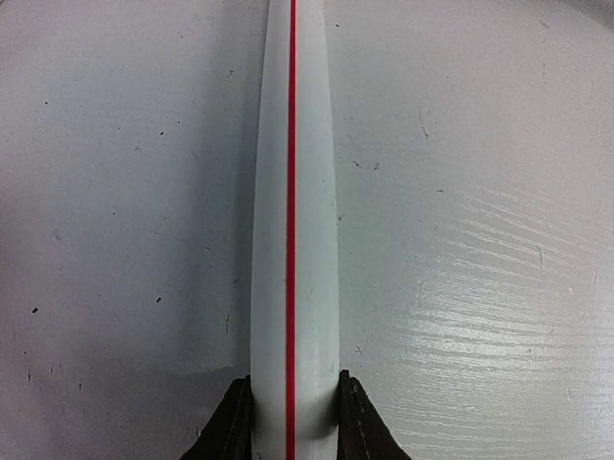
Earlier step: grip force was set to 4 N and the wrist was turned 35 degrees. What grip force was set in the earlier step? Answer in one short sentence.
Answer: The grip force was set to 4 N.
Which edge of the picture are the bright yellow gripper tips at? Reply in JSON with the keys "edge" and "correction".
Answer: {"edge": "bottom", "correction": "the gripper tips are black, not bright yellow"}
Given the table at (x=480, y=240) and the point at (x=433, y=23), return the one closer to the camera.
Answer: The table at (x=480, y=240)
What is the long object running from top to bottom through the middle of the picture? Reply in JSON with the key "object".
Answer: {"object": "white tube with a red stripe"}
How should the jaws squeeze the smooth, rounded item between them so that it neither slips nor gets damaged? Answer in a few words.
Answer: Firmly but gently, with even pressure
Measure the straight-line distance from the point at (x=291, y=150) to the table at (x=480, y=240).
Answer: 7.6 cm
